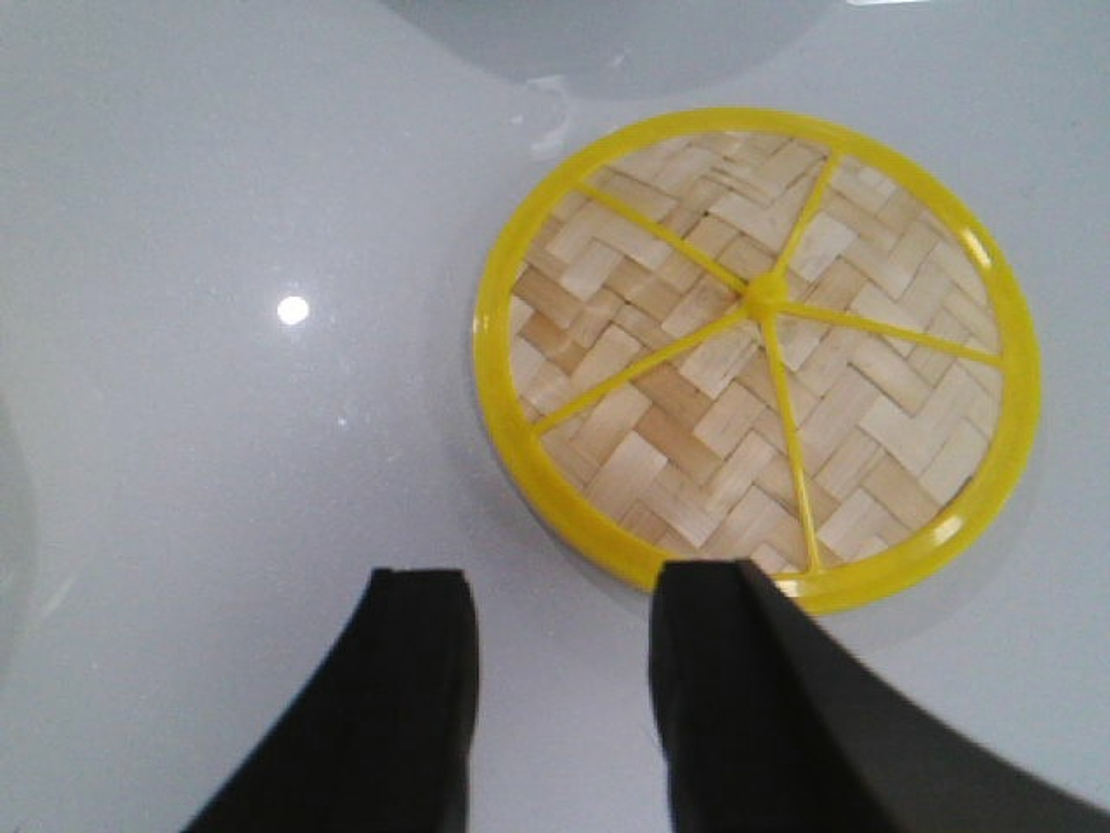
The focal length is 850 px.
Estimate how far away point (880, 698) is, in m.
0.081
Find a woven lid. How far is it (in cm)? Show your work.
Location: (753, 339)
Edges: (476, 318), (1038, 393)
Span in the image = √((1038 − 476)² + (393 − 318)²) = 567 px
True span ≈ 21.9 cm
Depth = focal length × true span / span in the image = 850 × 21.9 / 567 = 32.8 cm
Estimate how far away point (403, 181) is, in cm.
39.1
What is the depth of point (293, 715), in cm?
8.2
